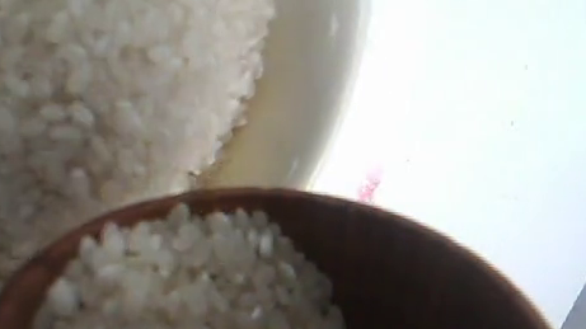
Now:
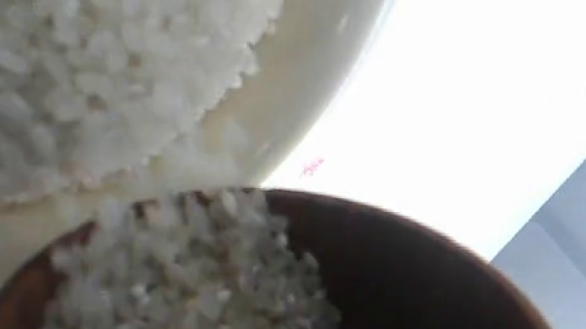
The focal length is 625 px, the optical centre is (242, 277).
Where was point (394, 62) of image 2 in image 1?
[424, 70]
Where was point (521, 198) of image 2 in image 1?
out of view
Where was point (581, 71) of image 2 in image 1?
out of view
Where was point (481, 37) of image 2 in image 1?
[509, 25]
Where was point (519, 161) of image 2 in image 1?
out of view
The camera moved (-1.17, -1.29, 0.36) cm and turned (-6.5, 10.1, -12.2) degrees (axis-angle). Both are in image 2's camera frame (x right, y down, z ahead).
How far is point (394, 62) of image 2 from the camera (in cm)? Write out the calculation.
Same point in image 1: (424, 70)
Lens distortion: small
Without the rotation = (424, 70) rotated by (6.5, -10.1, 12.2) degrees = (361, 31)
Parallax in x = 361 − 394 = -33 px
Pixels from centre = 361 − 242 = 119 px
Depth = (focal length × move right − pixels from centre × move ahead) ÷ parallax = (625 × (-1.17) − 119 × 0.36) ÷ (-33) = (-731.25 − 42.84) ÷ (-33) = -774.09 ÷ (-33) = 23.5 cm
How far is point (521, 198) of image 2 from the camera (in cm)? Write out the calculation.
Same point in image 1: out of view, so can't triangulate
Depth ≈ 43.8 cm
